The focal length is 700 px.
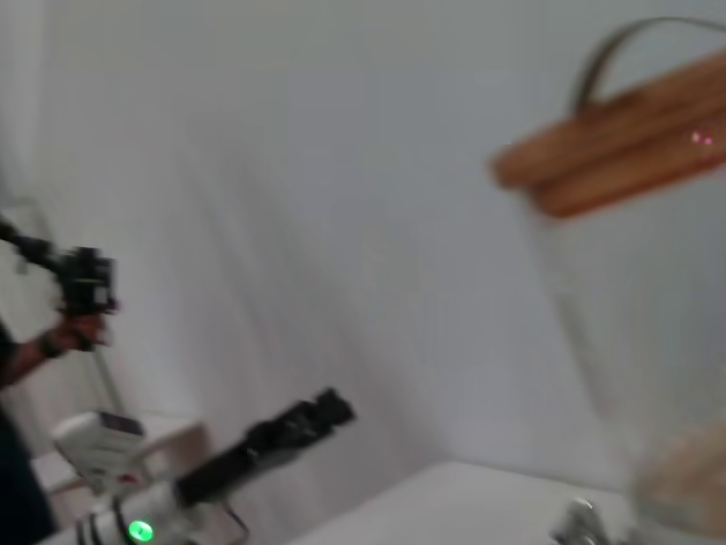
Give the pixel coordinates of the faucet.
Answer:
[583,527]

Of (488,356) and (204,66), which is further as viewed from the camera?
(204,66)

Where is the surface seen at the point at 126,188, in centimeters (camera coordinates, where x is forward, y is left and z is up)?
(176.8, 59.2, 21.0)

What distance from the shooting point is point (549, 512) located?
2.462 ft

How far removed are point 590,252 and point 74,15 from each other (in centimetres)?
146.1

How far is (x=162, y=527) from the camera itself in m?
0.67

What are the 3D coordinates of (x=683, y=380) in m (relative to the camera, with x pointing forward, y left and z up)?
(0.624, -0.286, -0.096)

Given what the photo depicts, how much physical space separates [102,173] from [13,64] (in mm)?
718

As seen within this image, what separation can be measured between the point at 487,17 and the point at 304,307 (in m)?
0.65

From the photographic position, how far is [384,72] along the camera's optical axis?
83.1 centimetres

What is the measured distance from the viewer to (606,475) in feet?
2.47

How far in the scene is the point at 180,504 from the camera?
676 mm

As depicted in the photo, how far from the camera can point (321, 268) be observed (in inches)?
43.77

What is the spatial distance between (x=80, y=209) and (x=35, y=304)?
36.06 inches

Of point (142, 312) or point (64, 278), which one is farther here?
point (142, 312)

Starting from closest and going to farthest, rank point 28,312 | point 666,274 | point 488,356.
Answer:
point 666,274 < point 488,356 < point 28,312

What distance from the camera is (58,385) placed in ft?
9.73

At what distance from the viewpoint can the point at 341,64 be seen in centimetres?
89.6
